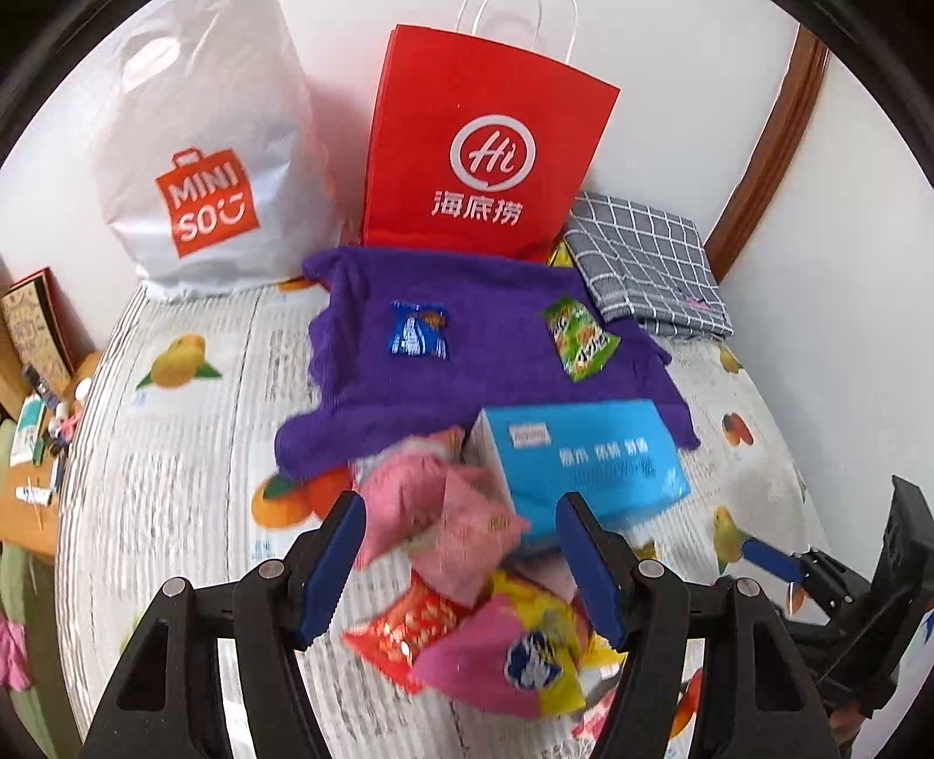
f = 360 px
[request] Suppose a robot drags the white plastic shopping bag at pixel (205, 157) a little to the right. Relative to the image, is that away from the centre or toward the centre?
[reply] toward the centre
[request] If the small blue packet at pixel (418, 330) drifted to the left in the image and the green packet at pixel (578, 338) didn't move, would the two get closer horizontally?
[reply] no
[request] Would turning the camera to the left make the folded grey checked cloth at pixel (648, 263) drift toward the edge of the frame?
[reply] yes
